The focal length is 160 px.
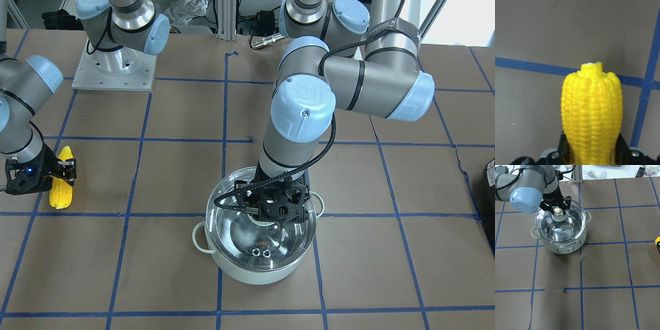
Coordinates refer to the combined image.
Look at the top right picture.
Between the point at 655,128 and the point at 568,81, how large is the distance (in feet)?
0.419

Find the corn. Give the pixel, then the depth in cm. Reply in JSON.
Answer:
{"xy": [591, 110], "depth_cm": 11.4}

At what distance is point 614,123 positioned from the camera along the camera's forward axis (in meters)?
0.121

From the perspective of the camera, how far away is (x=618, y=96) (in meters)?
0.122

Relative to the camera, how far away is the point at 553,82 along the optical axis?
6.94 inches

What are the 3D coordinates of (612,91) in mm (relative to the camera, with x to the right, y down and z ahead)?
(26, 7, 118)

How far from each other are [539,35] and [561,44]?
26 mm

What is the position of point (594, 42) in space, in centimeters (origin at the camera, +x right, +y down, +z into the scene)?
(1.8, -4.2, 16.9)

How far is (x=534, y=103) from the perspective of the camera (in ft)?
0.591

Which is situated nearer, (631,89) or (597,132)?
(597,132)

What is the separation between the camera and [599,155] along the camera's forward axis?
124mm

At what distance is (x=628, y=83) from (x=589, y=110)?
80 mm

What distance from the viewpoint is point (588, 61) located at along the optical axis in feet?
0.566

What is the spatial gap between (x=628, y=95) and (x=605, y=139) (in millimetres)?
74

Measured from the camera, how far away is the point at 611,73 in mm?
129

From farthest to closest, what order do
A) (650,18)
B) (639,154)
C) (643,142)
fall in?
1. (643,142)
2. (650,18)
3. (639,154)

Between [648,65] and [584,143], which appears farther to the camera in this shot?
[648,65]

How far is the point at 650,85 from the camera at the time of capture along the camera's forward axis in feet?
0.580
